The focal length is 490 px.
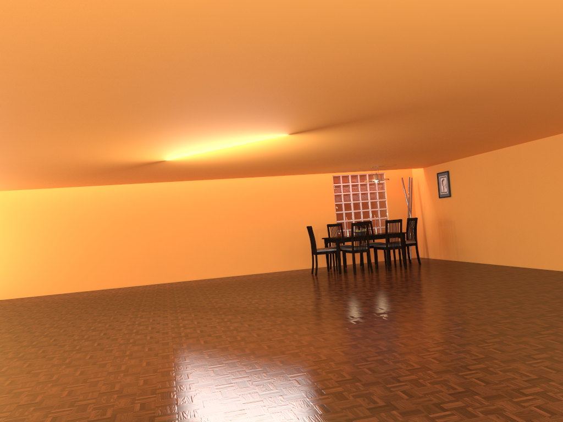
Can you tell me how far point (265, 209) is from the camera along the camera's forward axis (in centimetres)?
893

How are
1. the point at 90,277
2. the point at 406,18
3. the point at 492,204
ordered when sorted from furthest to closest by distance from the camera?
the point at 90,277, the point at 492,204, the point at 406,18

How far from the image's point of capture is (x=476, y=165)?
7.67 metres

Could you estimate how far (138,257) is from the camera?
8.38 m

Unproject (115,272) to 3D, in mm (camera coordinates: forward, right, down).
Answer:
(8275, -2823, 1040)

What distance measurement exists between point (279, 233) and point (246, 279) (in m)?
1.28

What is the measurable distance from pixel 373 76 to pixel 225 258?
623cm

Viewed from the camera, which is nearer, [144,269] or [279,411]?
[279,411]

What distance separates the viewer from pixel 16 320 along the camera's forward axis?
18.4 feet

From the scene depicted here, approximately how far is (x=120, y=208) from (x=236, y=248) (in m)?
2.13

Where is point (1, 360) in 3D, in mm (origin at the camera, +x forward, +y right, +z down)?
(3715, -2134, 1142)

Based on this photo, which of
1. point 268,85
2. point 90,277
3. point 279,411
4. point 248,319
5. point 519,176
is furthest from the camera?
point 90,277

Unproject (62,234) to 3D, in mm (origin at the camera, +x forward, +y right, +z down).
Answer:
(8108, -3644, 389)

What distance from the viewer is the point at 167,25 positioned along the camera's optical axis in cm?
198

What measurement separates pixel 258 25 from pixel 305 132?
2552mm

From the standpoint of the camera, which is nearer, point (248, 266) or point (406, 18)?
point (406, 18)

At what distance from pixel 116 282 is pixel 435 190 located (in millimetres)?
5853

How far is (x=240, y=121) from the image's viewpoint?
3.88 meters

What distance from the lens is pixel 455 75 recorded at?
3.05 metres

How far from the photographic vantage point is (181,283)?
8261 millimetres

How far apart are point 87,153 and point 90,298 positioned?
3.14 m

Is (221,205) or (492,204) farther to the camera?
(221,205)

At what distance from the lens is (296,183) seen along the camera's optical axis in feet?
29.8
